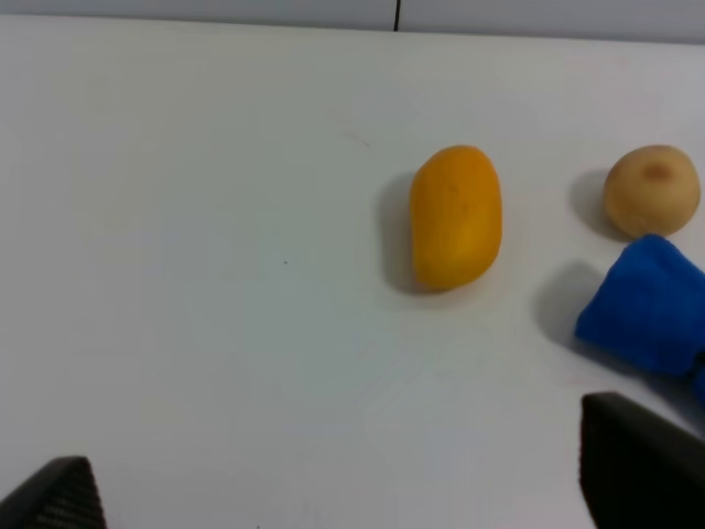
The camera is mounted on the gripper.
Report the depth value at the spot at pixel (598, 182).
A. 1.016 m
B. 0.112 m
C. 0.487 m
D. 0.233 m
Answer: C
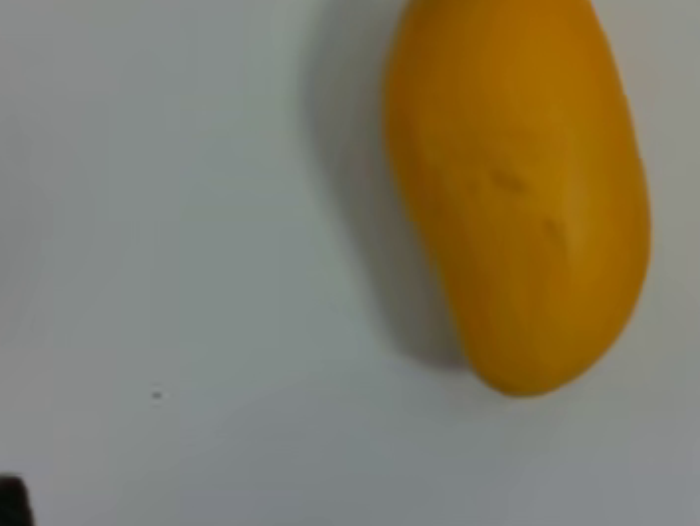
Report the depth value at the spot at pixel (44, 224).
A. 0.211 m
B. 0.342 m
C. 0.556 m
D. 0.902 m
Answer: B
